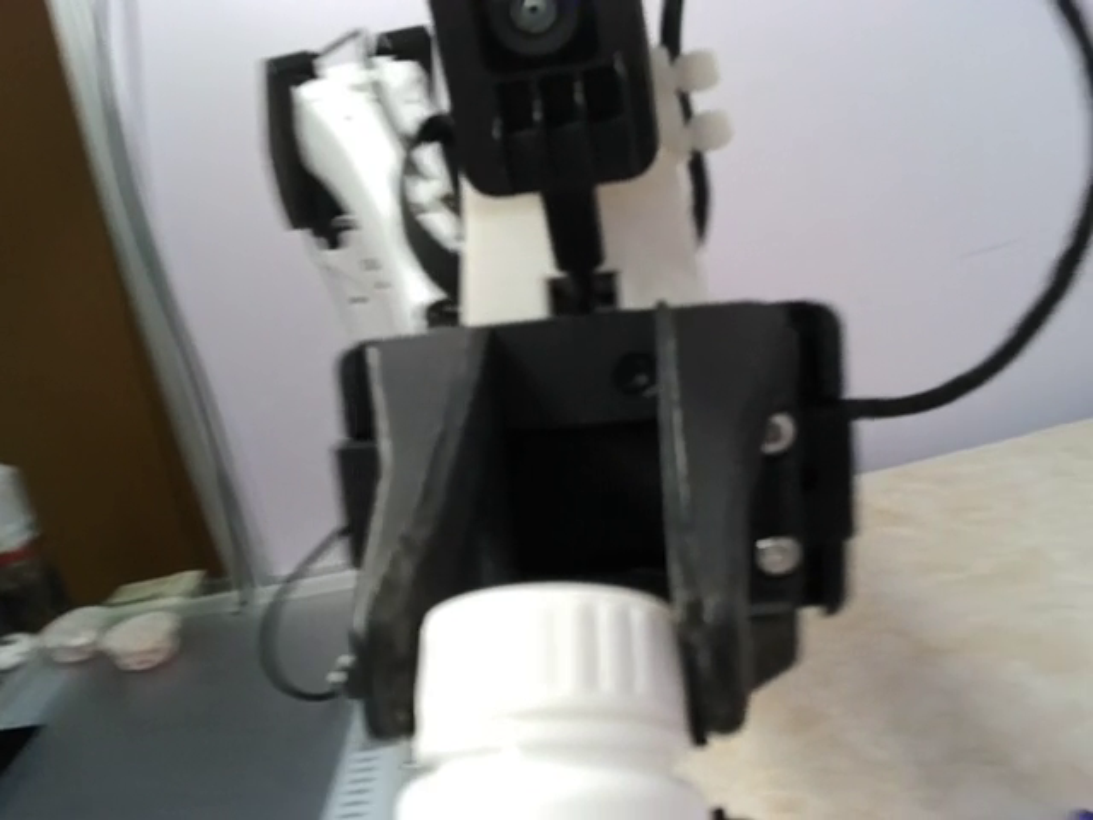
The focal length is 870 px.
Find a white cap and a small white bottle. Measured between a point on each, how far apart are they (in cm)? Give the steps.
White cap: pixel (555, 665), depth ≈ 7.7 cm
Small white bottle: pixel (552, 704), depth ≈ 7.5 cm
Difference in the image plane ≈ 0.3 cm
Depth difference = 7.7 - 7.5 = 0.2 cm
Total distance = sqrt(difference in the image plane^2 + depth difference^2) = sqrt(0.3^2 + 0.2^2) = 0.4 cm
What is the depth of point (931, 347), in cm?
80.3
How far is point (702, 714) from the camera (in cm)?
8.4
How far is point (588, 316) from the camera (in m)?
0.151
